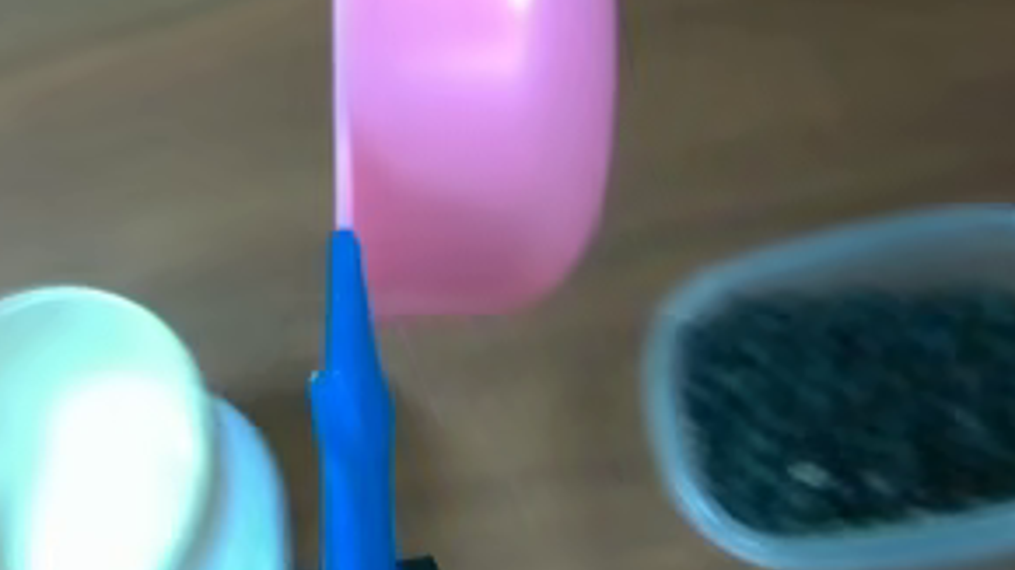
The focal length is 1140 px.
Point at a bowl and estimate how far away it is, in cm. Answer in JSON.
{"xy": [1006, 250], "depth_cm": 40.7}
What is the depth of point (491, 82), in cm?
12.9
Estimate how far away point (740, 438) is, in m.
0.40
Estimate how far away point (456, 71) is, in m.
0.13
